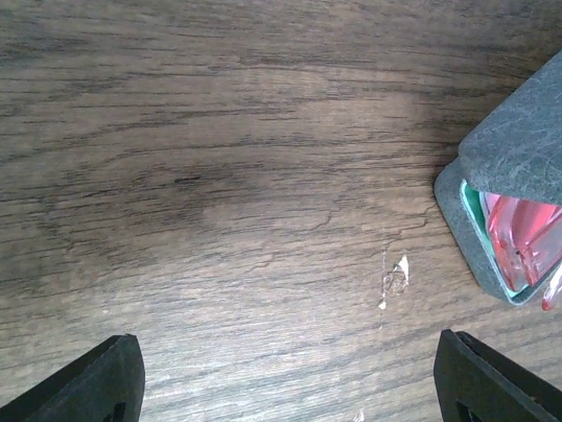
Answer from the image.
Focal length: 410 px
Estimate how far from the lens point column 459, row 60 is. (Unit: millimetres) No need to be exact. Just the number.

165

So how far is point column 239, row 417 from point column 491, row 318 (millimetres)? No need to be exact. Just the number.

123

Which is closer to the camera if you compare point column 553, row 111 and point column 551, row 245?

point column 553, row 111

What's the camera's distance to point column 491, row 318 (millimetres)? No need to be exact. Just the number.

189

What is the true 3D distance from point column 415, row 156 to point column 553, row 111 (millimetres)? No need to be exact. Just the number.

49

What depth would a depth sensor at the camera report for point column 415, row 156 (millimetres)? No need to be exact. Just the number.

162

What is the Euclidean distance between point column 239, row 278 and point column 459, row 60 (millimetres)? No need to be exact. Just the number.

124

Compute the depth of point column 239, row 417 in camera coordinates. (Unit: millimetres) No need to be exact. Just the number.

147

